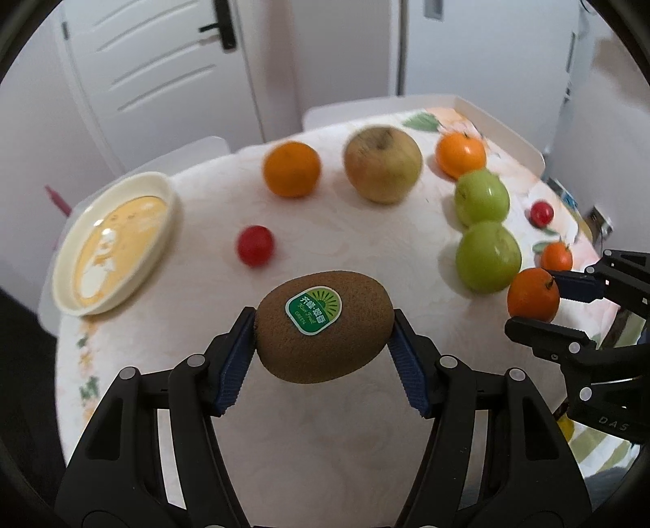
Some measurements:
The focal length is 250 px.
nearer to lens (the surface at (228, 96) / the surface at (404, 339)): the surface at (404, 339)
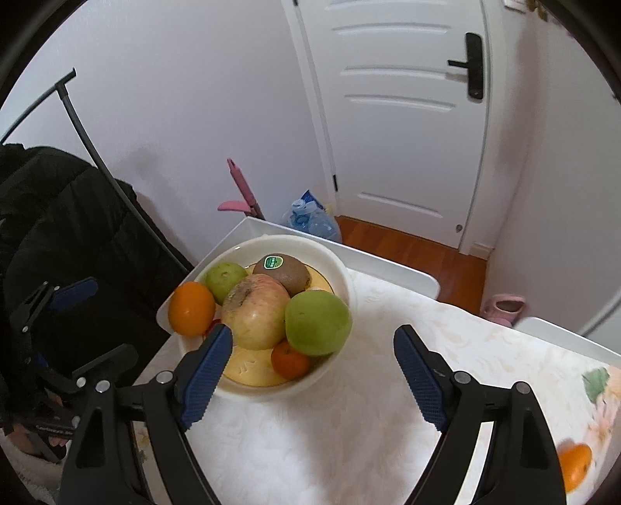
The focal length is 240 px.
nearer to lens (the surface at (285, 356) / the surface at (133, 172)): the surface at (285, 356)
